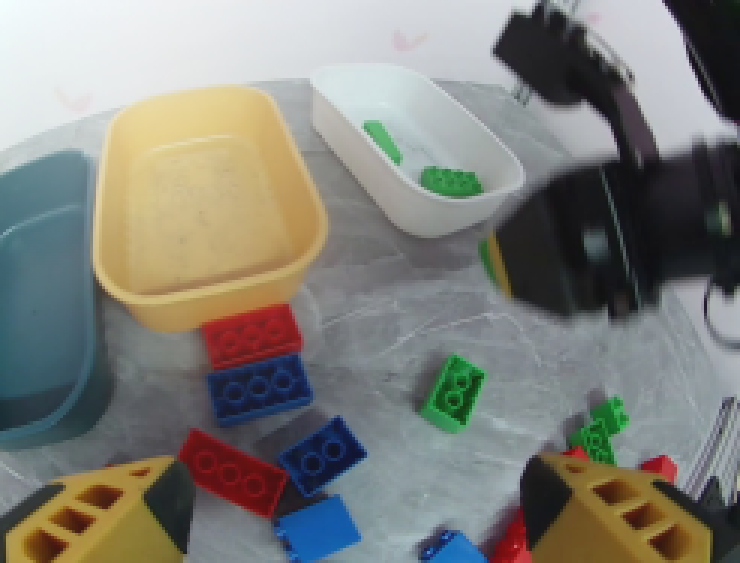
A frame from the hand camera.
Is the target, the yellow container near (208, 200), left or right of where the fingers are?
Left, no doubt.

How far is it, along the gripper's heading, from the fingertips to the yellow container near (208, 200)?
The yellow container near (208, 200) is 271 mm ahead.

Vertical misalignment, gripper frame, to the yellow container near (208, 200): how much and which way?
Approximately 6 mm up.

